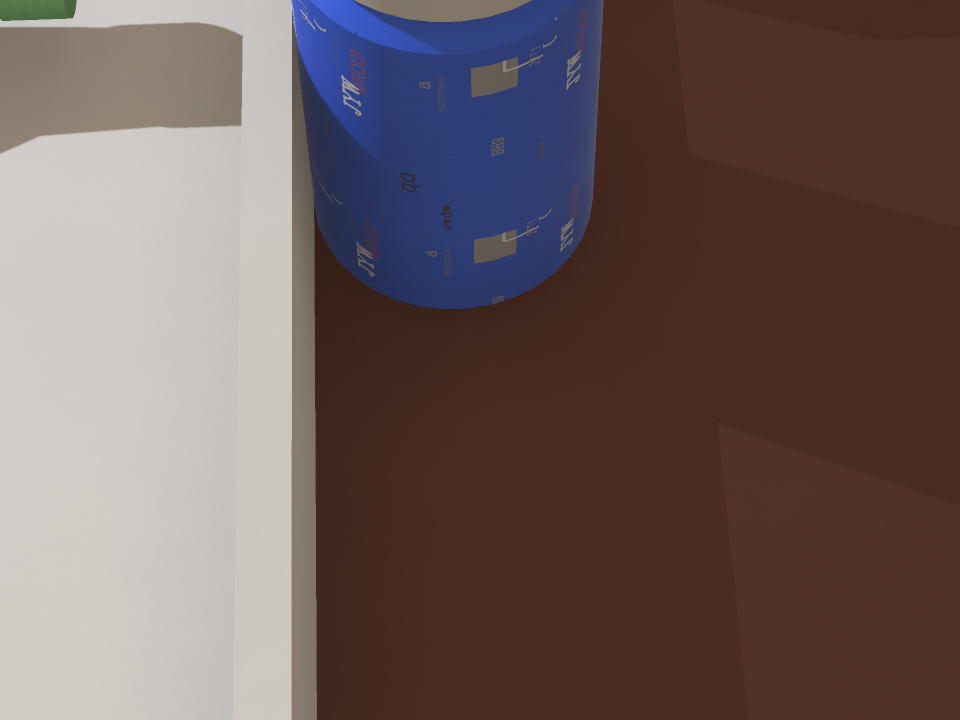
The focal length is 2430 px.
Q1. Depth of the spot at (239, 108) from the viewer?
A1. ~61.6 cm

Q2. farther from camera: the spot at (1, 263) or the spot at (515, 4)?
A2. The spot at (1, 263)

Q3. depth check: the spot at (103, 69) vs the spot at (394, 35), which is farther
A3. The spot at (103, 69)

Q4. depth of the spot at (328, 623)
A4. ~54.4 cm

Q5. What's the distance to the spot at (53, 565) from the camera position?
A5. ~54.8 cm

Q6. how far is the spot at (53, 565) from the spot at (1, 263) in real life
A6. ~8.5 cm

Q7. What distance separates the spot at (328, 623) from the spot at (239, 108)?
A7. ~14.5 cm

